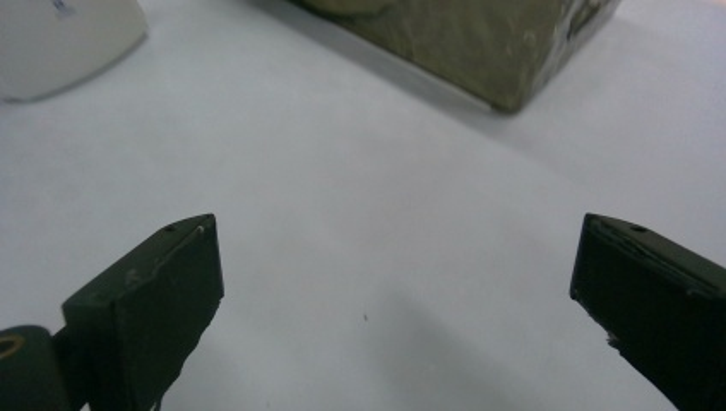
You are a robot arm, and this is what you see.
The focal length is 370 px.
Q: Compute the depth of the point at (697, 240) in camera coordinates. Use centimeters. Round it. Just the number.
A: 17
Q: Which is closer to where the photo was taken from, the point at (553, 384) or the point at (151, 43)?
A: point at (553, 384)
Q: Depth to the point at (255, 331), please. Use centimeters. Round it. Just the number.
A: 14
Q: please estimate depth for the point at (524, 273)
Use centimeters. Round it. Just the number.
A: 16
